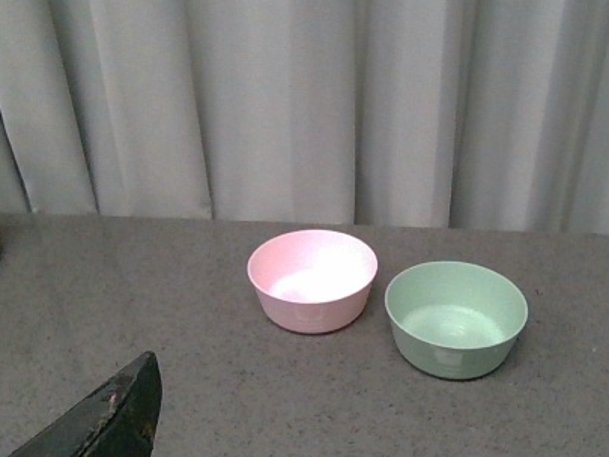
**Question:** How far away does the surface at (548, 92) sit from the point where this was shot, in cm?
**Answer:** approx. 61.8 centimeters

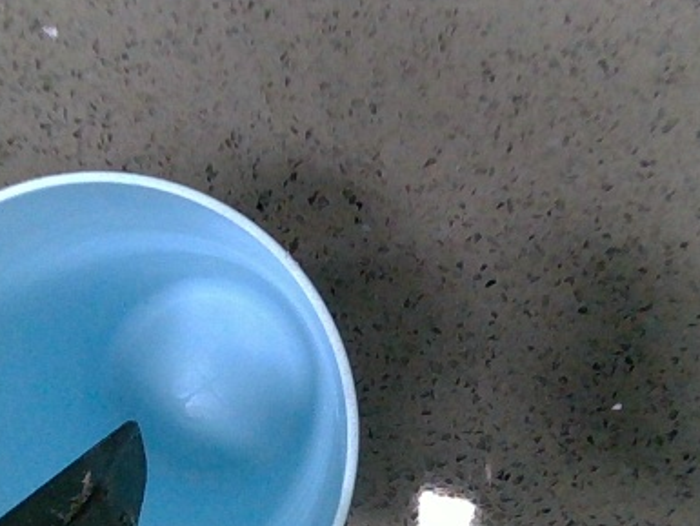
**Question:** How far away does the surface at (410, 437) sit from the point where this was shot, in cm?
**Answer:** approx. 18.5 centimeters

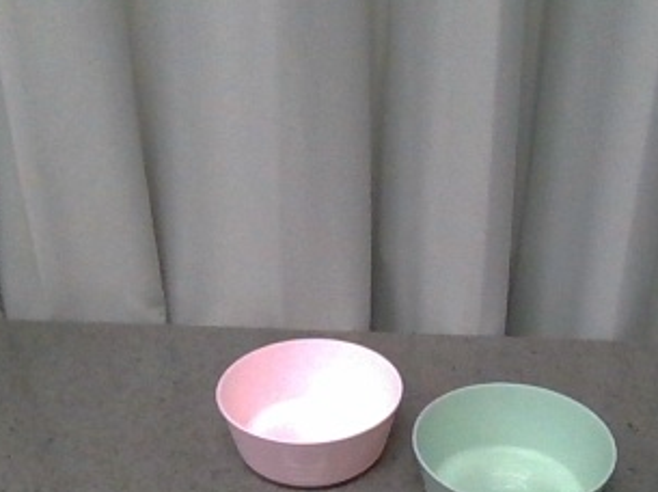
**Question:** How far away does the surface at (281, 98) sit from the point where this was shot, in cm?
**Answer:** approx. 63.1 centimeters

